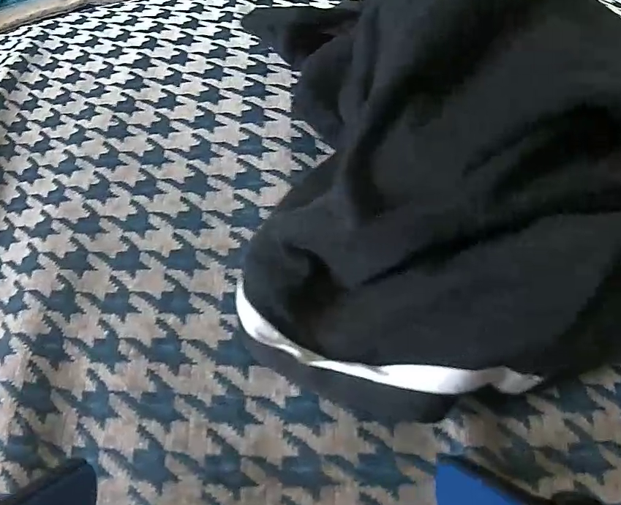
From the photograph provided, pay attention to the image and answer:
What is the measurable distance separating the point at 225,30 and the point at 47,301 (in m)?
0.210

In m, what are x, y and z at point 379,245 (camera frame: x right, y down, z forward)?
(0.020, -0.002, 0.157)

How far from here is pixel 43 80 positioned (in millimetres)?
313

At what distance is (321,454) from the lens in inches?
5.99

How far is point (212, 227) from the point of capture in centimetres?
21.5

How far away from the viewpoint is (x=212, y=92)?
0.909ft

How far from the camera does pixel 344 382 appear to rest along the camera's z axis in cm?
16.2

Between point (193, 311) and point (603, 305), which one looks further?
point (193, 311)

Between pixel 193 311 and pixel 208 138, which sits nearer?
pixel 193 311

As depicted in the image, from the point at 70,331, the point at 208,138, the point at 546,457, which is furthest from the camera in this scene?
the point at 208,138

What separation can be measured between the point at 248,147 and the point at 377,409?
5.40 inches

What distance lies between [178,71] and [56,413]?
0.207 m

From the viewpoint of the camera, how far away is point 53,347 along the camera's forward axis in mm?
181

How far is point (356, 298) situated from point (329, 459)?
4.9 centimetres

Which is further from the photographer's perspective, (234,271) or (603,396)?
(234,271)

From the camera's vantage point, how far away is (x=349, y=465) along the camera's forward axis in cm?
14.9

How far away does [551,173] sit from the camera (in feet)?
0.484

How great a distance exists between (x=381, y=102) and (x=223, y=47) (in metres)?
0.191

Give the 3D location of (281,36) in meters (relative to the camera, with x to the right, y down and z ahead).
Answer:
(-0.013, -0.115, 0.274)

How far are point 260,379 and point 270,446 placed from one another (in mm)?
23

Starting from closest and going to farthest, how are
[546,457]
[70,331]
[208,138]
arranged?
[546,457]
[70,331]
[208,138]

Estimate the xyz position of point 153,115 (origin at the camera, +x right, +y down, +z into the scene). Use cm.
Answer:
(-8.0, -7.3, 27.1)

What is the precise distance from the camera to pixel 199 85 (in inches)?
11.15
